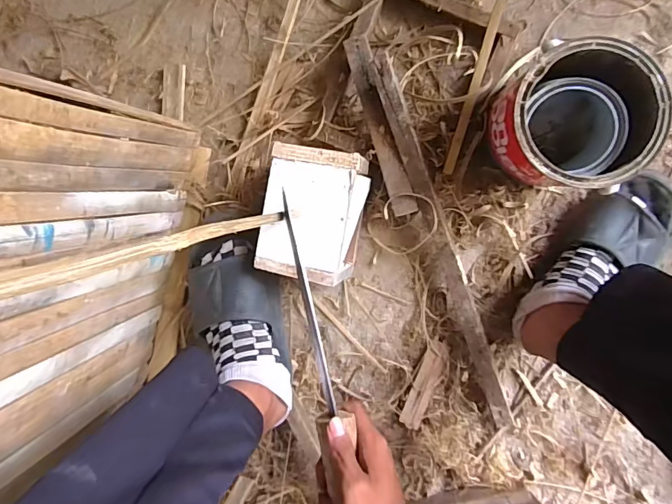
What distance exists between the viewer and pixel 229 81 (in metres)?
0.656

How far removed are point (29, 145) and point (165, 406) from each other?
0.258 metres

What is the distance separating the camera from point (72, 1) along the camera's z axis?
0.681 meters

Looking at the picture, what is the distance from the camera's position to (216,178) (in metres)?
0.672

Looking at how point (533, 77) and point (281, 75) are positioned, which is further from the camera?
point (281, 75)

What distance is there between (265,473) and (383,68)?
24.15 inches

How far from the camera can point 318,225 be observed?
531 millimetres

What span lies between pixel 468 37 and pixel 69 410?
2.167 ft

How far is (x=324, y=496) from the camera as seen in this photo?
471 mm

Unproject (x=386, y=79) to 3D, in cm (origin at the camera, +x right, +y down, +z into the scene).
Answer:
(6.3, -21.6, 53.3)

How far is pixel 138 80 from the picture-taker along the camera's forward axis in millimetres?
675

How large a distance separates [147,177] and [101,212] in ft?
0.261

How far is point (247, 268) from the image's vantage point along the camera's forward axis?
585mm

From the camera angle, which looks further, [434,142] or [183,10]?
[183,10]

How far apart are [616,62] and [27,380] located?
67.0cm

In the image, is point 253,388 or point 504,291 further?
point 504,291

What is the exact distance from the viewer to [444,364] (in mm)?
662

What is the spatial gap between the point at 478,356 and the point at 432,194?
0.237 metres

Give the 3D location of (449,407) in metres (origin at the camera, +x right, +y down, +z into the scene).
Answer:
(0.165, 0.220, 0.673)

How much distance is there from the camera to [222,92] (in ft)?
2.160

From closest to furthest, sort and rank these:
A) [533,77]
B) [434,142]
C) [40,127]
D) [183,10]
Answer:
[40,127]
[533,77]
[434,142]
[183,10]

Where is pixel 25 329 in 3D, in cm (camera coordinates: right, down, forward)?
(-28.4, 6.8, 42.4)

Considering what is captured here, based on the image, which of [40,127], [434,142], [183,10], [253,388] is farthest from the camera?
[183,10]
